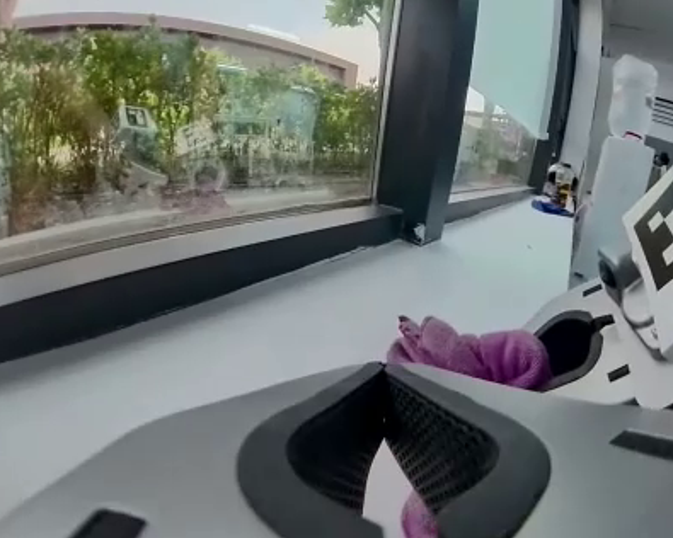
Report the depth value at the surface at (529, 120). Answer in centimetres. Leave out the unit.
101.0
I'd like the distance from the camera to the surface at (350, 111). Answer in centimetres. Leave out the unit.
38.3
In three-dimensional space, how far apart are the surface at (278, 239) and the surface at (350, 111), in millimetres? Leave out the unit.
260
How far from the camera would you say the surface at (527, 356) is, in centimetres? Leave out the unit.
12.5
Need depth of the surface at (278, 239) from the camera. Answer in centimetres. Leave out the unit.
29.2
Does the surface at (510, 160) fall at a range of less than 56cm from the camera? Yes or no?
no
